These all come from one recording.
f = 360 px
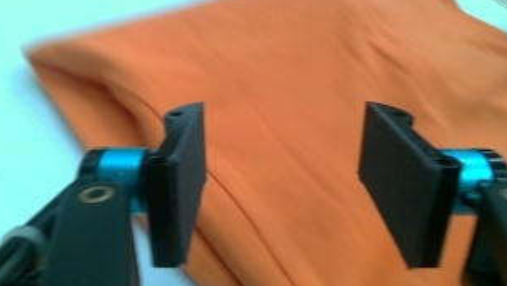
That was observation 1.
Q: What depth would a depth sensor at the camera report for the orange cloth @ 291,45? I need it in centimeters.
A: Approximately 26.6 centimeters.
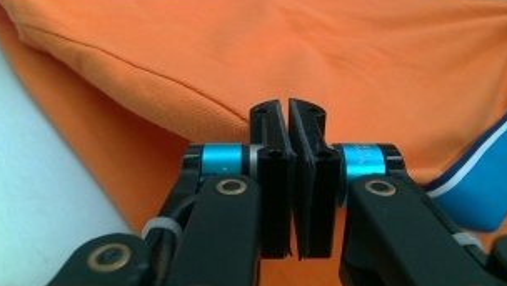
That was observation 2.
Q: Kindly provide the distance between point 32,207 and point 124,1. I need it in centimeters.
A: About 17.0 centimeters.
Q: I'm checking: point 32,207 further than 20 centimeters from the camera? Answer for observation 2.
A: No
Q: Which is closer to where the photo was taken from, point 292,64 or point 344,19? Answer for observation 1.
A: It's point 292,64.
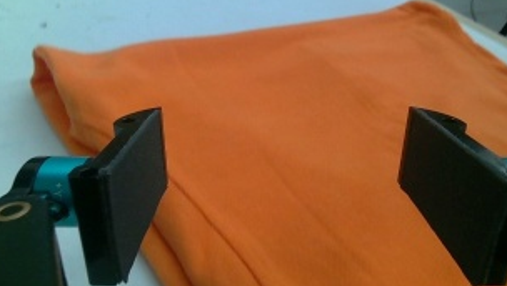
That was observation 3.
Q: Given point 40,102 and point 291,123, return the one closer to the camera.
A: Closer: point 40,102
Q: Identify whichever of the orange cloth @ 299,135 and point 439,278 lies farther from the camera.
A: The orange cloth @ 299,135, it's more distant.
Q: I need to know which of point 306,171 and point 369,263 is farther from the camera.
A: Farther: point 306,171
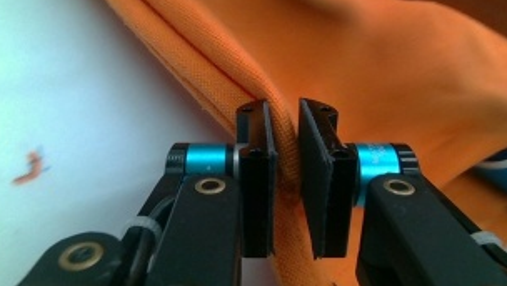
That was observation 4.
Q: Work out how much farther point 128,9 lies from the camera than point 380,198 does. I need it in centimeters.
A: by 5.8 centimeters
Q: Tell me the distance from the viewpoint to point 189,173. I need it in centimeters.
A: Roughly 8.5 centimeters from the viewpoint.
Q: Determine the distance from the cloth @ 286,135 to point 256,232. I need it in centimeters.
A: Straight line: 3.1 centimeters.
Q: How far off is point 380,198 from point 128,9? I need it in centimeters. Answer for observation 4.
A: The distance is about 10.8 centimeters.
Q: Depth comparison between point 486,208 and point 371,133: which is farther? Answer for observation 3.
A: It would be point 371,133.
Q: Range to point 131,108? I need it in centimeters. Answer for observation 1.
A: About 18.4 centimeters from the camera.
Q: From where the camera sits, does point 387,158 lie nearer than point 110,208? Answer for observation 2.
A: Yes
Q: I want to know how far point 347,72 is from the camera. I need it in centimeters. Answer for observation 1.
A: Roughly 26.9 centimeters.
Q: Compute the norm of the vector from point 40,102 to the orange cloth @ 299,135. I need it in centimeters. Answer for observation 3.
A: It's about 15.3 centimeters.
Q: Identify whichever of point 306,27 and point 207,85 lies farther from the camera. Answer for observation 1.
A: Point 306,27 is the farther one.
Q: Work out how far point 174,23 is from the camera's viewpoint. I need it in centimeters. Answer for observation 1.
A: Close to 23.7 centimeters.
